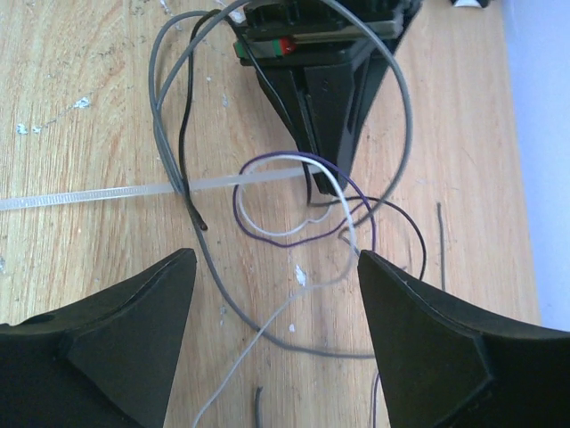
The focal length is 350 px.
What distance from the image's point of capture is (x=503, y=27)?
1.764 ft

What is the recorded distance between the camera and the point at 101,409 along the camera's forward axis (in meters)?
0.076

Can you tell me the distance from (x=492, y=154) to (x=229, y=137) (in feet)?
1.285

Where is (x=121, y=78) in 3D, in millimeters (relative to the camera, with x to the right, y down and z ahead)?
(-89, -73, 186)

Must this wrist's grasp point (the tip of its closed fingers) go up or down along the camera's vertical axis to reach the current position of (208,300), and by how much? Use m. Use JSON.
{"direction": "down", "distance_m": 0.031}

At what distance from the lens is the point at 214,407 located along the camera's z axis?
0.650 feet

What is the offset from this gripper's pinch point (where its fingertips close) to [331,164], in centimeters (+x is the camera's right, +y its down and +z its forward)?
(3.0, -4.6, 4.2)

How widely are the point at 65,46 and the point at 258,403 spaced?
22.3cm

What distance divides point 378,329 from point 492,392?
64 mm

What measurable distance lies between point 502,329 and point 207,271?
0.541 feet

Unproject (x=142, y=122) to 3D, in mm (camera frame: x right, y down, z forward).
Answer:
(-80, -51, 191)

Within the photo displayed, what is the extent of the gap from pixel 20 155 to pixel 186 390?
14.3 cm

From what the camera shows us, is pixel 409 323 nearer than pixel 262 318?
Yes

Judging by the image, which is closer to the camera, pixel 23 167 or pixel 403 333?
pixel 403 333

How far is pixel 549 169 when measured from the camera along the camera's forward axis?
53.7 cm

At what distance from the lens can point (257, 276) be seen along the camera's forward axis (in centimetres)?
22.5

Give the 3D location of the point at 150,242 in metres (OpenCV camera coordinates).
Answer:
(-0.074, 0.014, 0.187)

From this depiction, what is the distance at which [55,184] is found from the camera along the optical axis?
0.534 ft

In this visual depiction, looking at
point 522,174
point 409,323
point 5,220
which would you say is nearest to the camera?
point 409,323

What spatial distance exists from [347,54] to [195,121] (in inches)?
4.07

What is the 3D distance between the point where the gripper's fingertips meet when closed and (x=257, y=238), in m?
0.078

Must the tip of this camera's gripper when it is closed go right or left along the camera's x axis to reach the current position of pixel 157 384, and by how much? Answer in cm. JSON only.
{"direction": "left", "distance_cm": 3.4}

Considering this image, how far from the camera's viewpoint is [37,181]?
0.520 ft

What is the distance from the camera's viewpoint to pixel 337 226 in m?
0.273

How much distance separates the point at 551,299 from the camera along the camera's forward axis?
21.50 inches

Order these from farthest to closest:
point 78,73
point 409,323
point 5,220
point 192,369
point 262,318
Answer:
point 262,318, point 192,369, point 78,73, point 5,220, point 409,323
